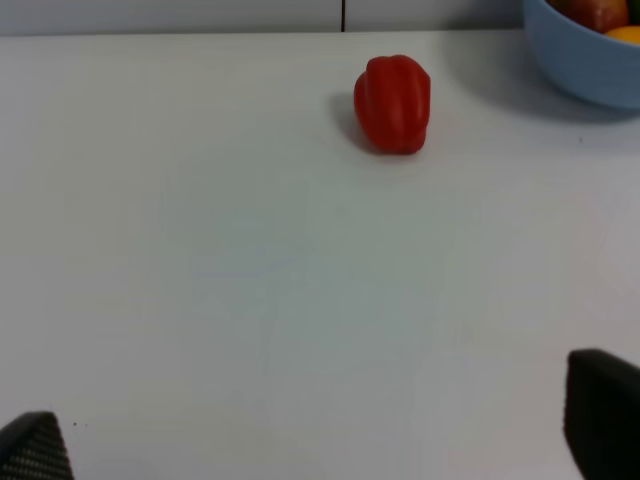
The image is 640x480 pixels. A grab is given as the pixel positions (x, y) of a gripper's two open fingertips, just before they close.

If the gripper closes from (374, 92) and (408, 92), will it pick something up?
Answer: No

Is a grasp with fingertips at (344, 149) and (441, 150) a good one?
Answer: No

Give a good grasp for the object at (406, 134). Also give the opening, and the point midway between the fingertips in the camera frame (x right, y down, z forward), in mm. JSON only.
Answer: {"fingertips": [[347, 101], [437, 104]], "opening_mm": 80, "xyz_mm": [65, -119, 543]}

